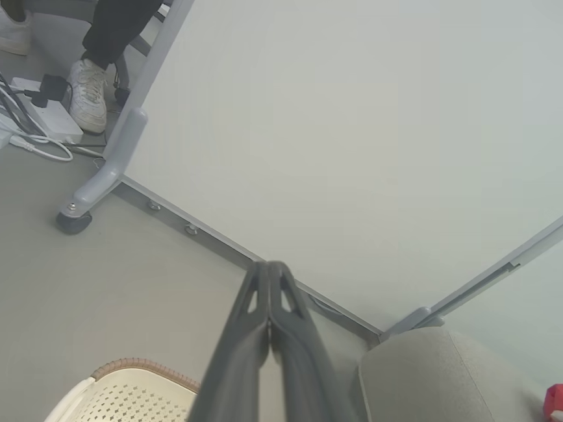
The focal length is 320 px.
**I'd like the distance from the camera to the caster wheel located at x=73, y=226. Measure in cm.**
Approximately 59.9 cm.

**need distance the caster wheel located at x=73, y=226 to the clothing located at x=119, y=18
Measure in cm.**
Approximately 58.3 cm.

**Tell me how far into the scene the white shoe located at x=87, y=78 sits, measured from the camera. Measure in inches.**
Approximately 34.5 in.

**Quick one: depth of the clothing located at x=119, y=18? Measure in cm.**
Approximately 81.2 cm.

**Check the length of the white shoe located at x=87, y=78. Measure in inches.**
Approximately 8.0 in.

